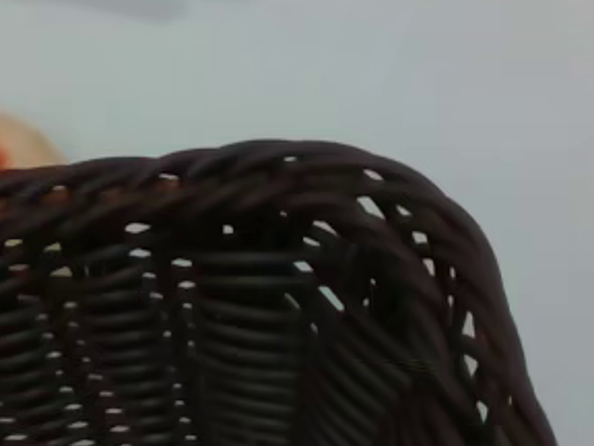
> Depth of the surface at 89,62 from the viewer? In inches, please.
16.4 inches
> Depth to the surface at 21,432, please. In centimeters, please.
29.7 centimeters
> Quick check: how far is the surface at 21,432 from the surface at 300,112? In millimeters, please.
156 millimeters
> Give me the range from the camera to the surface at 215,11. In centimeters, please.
43.2 centimeters
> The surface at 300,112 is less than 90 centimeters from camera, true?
yes
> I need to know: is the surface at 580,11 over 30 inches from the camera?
no
